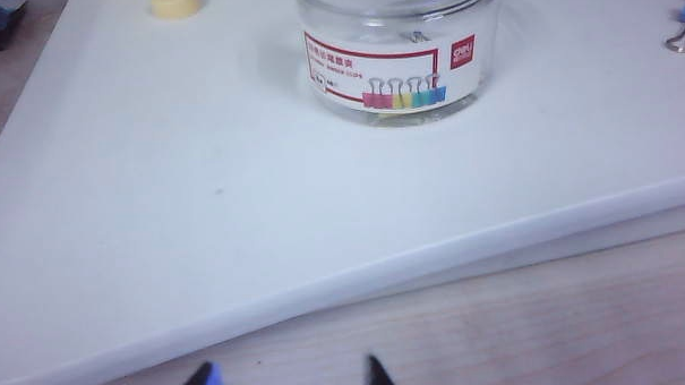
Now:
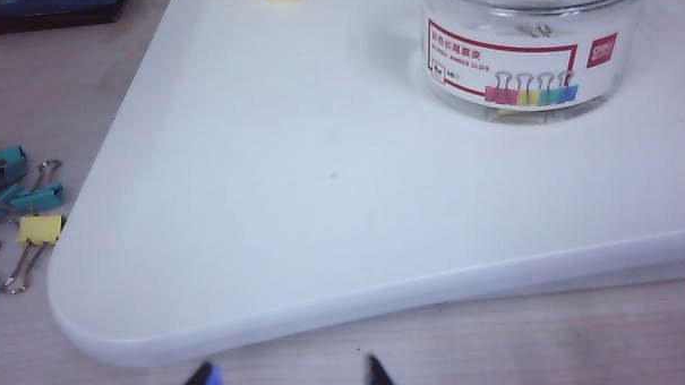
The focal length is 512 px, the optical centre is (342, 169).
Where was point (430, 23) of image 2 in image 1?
[306, 35]
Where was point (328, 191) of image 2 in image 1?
[215, 208]
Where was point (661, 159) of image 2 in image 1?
[525, 148]
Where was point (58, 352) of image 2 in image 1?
out of view
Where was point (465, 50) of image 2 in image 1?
[339, 59]
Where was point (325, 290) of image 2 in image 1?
[208, 308]
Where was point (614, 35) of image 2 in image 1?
[472, 37]
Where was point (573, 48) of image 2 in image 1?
[434, 52]
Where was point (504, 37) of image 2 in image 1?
[372, 46]
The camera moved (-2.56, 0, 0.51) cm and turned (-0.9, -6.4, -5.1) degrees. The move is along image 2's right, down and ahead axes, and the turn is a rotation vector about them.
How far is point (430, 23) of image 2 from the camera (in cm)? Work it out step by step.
In image 1: (306, 35)
Lens distortion: small
With the camera's turn undone = (306, 35) rotated by (0.9, 6.4, 5.1) degrees = (376, 26)
Disparity in x = 376 - 430 = -54 px
Pixels from centre = 376 - 342 = 34 px
Depth = (focal length * move right - pixels from centre * move ahead) / disparity = (512 * (-2.56) - 34 * 0.51) / (-54) = (-1310.72 - 17.34) / (-54) = -1328.06 / (-54) = 24.6 cm
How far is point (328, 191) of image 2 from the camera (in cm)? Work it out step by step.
In image 1: (215, 208)
Lens distortion: small
With the camera's turn undone = (215, 208) rotated by (0.9, 6.4, 5.1) degrees = (272, 191)
Disparity in x = 272 - 328 = -56 px
Pixels from centre = 272 - 342 = -70 px
Depth = (focal length * move right - pixels from centre * move ahead) / disparity = (512 * (-2.56) - (-70) * 0.51) / (-56) = (-1310.72 - (-35.7)) / (-56) = -1275.02 / (-56) = 22.8 cm
